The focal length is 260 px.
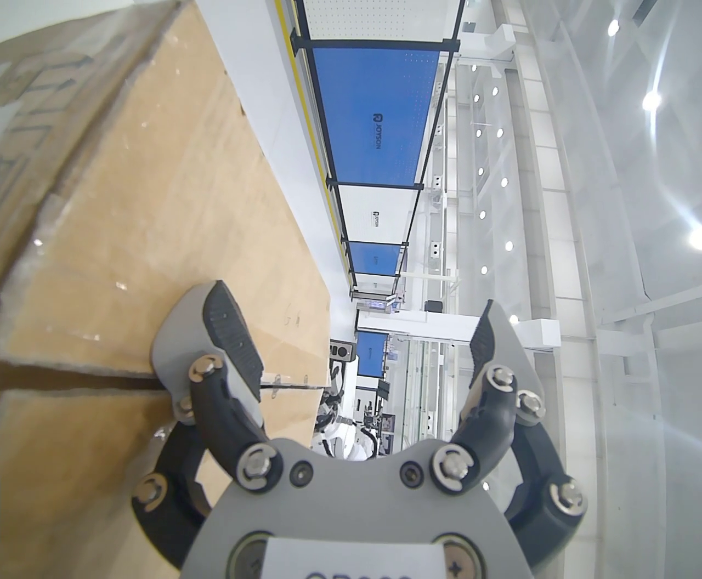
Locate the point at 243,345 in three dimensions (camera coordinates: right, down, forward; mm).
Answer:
(-44, 22, 101)

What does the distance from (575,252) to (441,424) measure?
5.372m

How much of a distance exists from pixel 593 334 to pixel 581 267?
4.545 feet

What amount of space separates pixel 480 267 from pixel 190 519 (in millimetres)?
7552

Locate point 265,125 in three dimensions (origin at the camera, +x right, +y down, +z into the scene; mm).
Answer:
(-591, -1050, 1629)

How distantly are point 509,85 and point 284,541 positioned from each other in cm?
917.0

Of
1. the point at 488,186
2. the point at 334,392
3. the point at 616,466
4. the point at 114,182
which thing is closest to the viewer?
the point at 114,182

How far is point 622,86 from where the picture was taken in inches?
150.61

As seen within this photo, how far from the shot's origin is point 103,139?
0.060 meters

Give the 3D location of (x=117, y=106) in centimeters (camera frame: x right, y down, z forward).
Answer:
(-6.2, -4.7, 6.2)

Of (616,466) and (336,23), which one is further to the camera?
(616,466)

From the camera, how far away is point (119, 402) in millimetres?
73

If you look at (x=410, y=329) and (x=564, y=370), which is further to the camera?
(x=410, y=329)

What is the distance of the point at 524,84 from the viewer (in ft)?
18.805

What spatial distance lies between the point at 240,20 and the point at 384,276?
4.962m

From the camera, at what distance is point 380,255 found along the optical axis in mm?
4885

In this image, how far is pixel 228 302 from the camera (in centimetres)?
10.1

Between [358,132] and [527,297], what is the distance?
5.429 m

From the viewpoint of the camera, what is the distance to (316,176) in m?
2.826

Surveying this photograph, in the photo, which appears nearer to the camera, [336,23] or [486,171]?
[336,23]

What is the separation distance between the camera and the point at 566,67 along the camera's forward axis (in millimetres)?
5019

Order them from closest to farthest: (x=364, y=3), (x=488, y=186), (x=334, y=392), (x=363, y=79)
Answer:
(x=334, y=392)
(x=364, y=3)
(x=363, y=79)
(x=488, y=186)

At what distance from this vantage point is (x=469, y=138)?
715.3 centimetres
